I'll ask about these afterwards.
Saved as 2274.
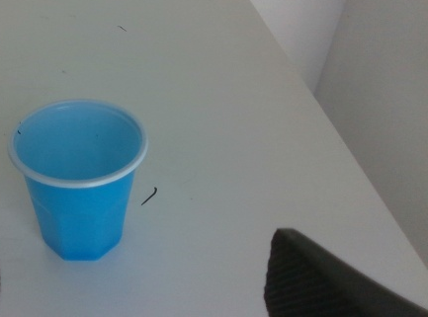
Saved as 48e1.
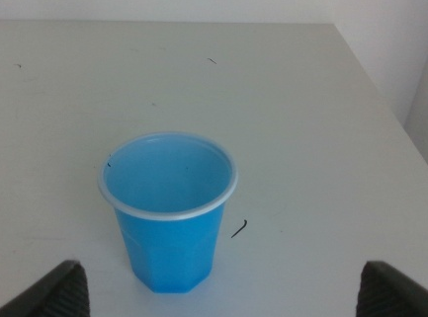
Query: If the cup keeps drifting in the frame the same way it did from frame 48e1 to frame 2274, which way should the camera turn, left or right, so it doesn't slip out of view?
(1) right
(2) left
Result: 2
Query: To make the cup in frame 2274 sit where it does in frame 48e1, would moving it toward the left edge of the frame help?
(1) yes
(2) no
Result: 2
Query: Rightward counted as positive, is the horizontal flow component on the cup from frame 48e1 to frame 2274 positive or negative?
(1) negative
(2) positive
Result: 1
